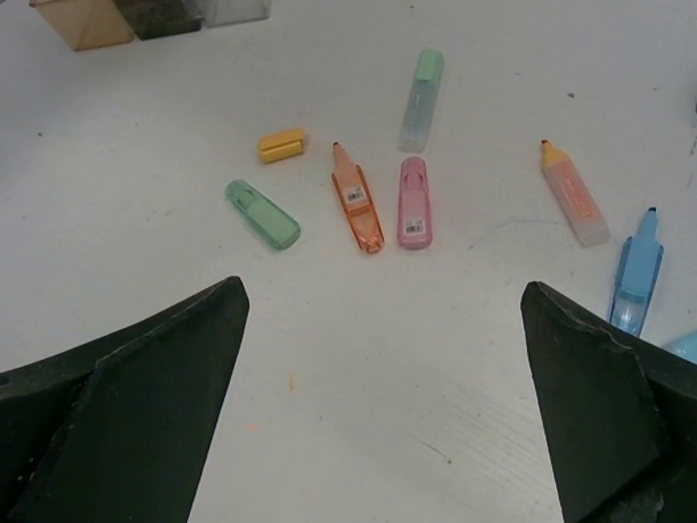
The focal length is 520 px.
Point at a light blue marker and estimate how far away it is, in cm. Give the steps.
Location: (641, 254)
Edges: (620, 265), (656, 274)
Size in the image = sqrt((656 - 620)^2 + (274 - 265)^2) = 37 px
Actual size ≈ 2.4 cm
Distance = focal length * actual size / size in the image = 520 * 2.4 / 37 = 33.7 cm
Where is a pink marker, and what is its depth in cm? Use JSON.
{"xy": [414, 207], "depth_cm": 41.3}
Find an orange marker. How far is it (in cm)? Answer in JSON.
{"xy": [349, 183], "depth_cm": 43.2}
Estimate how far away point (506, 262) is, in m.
0.393
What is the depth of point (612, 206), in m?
0.406
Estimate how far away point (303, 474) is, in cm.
33.4
